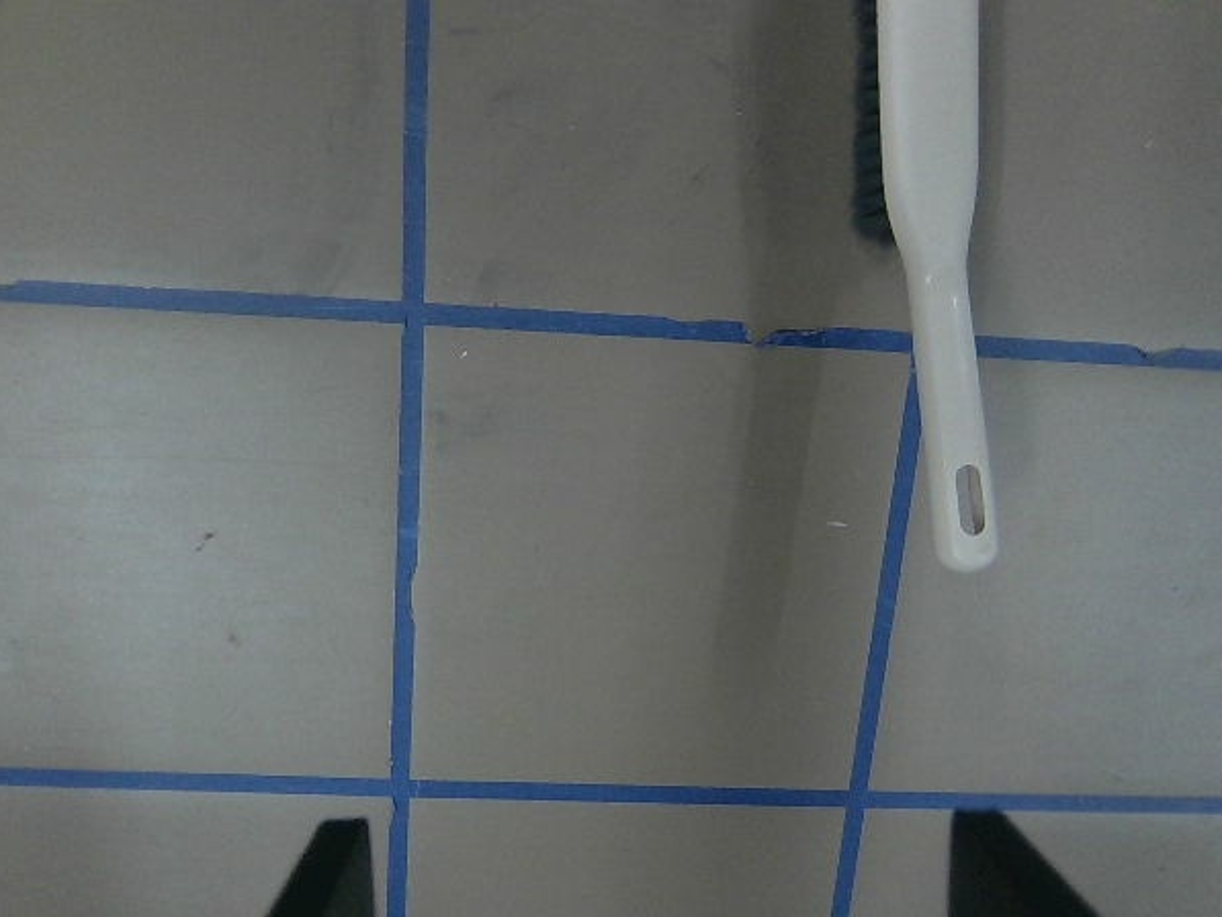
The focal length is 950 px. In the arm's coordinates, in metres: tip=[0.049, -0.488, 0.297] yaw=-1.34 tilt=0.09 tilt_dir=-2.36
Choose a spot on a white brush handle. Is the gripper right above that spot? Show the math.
White brush handle: at (924, 35)
Where the gripper would land: (582, 507)
Offset right in the image ≈ 0.134 m
Offset up in the image ≈ 0.197 m
Image right, in the arm's axes = (cos(yaw), sin(yaw)) = (cos(-1.34), sin(-1.34)) = (0.229, -0.973)
Image up, in the arm's axes = (-sin(yaw), cos(yaw)) = (0.973, 0.229)
Move = offset right * image right + offset up * image up = 0.134 * (0.229, -0.973) + 0.197 * (0.973, 0.229) = (0.222, -0.085) m
Goal = tip + move = (0.049, -0.488) + (0.222, -0.085) = (0.271, -0.573) m
Distance to move = sqrt(0.222^2 + (-0.085)^2) = 0.238 m
Lined up (within 0.02 m)? 0.238 >= 0.02, so no
